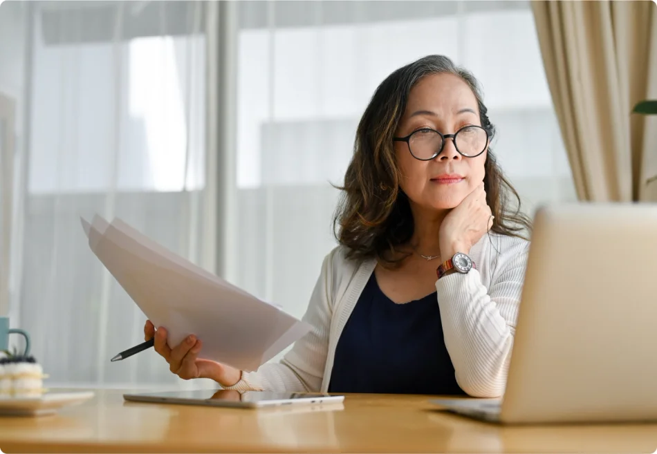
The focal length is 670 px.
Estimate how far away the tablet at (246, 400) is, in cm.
93.9
